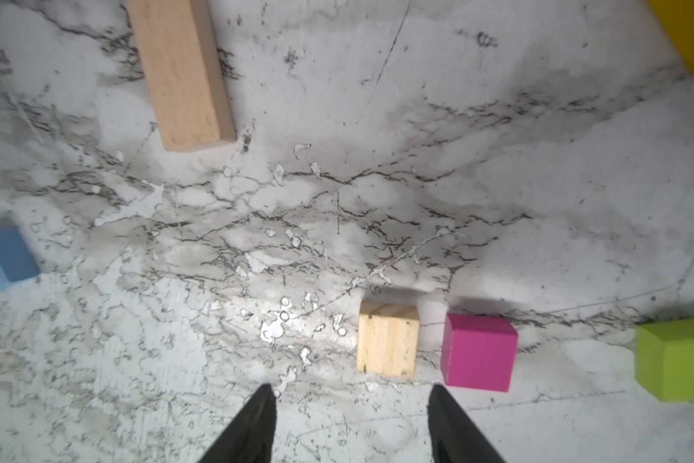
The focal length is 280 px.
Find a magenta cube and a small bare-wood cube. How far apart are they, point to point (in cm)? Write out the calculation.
Magenta cube: at (478, 353), depth ≈ 13.1 cm
Small bare-wood cube: at (389, 323), depth ≈ 13.4 cm
Difference in the image plane ≈ 4.3 cm
Depth difference = 13.4 − 13.1 = 0.3 cm
Distance = √(difference in the image plane² + depth difference²) = √(4.3² + 0.3²) = 4.3 cm
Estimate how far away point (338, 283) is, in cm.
14.8
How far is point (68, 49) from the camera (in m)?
0.139
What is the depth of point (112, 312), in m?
0.167
